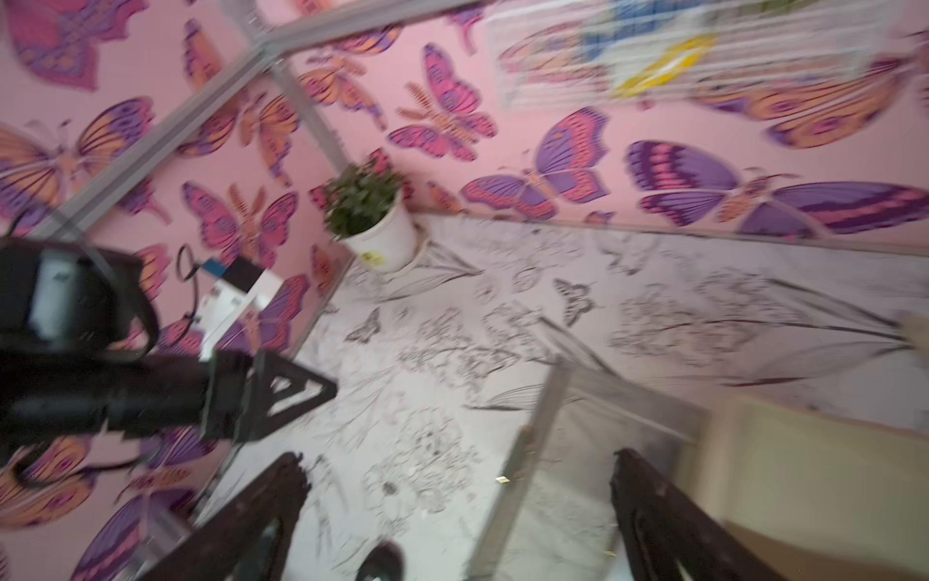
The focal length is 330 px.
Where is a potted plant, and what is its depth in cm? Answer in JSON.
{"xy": [369, 221], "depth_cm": 61.5}
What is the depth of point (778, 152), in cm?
44.5
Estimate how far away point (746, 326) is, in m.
0.460
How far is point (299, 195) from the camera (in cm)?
73.6
